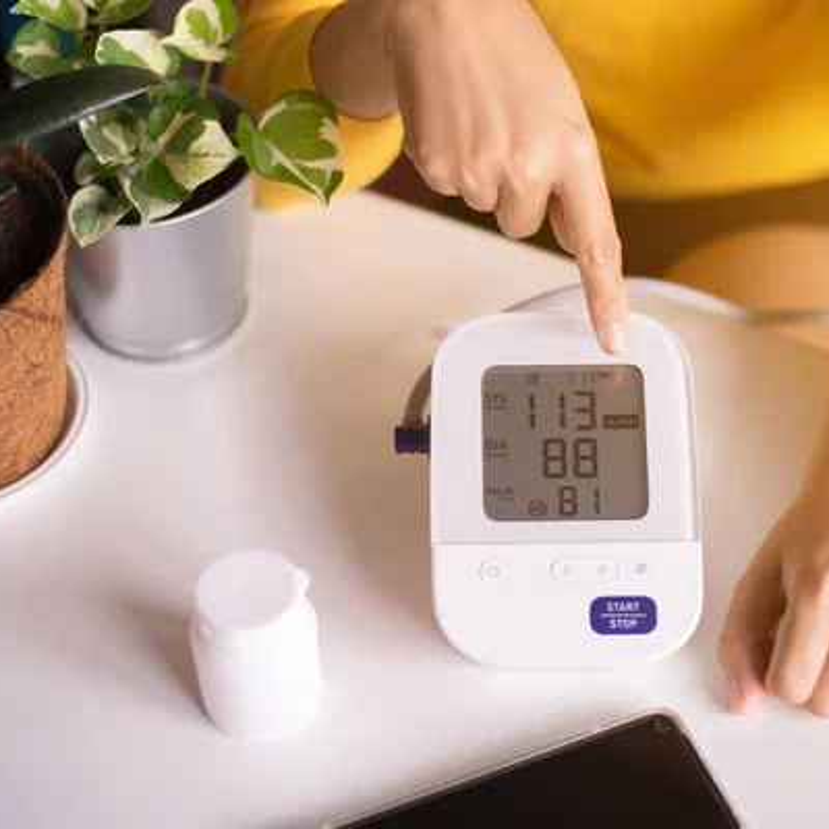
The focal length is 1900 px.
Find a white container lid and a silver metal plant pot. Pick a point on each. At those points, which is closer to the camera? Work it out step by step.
White container lid: pixel (247, 597), depth: about 73.2 cm
Silver metal plant pot: pixel (170, 272), depth: about 84.3 cm
Compare the depths: 73.2 < 84.3
Answer: white container lid
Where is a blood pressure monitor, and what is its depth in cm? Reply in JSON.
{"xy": [562, 492], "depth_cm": 81.1}
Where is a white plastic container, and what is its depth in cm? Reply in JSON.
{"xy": [258, 645], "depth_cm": 73.0}
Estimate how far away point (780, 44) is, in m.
1.01
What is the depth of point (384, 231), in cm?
95.0
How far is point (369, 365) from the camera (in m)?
0.90
